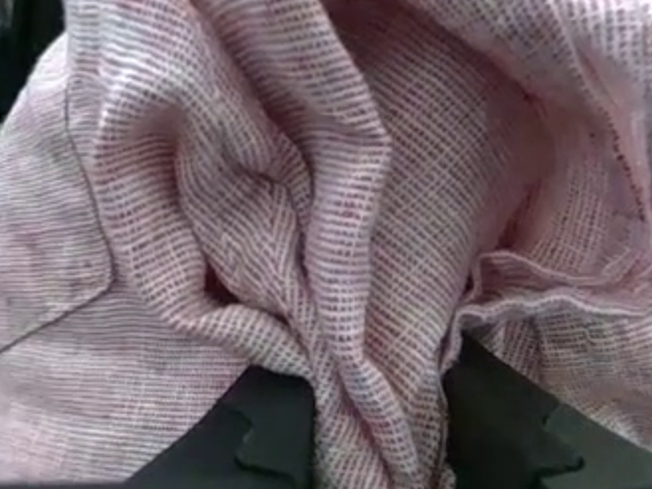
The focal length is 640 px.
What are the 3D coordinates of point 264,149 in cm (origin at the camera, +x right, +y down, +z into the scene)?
(-0.8, -1.3, 8.5)

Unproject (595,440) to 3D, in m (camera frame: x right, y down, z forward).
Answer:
(0.028, 0.020, 0.068)

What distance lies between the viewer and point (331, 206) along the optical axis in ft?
0.275

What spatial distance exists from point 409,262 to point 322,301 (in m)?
0.014

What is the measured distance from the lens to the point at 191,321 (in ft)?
0.287

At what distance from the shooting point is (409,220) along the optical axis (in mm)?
88

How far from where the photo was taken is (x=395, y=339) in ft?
0.286

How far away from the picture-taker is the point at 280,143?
8.7 centimetres

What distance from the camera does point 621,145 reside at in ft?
0.290

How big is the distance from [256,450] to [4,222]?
0.065 m

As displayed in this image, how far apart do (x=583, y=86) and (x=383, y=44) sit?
0.087 ft

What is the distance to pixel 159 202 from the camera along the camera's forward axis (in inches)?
3.48

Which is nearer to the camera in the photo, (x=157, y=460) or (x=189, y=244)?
(x=157, y=460)

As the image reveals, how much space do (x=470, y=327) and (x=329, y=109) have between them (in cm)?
3.7

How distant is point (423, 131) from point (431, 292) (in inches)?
0.85

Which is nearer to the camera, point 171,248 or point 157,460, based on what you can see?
point 157,460

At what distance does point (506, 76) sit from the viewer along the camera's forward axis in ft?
0.295

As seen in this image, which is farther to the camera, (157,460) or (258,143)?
(258,143)

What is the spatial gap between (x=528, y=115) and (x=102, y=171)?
0.196ft

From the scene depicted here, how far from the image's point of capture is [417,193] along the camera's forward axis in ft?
0.290

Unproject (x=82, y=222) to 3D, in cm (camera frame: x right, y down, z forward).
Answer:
(-3.7, -0.3, 9.6)
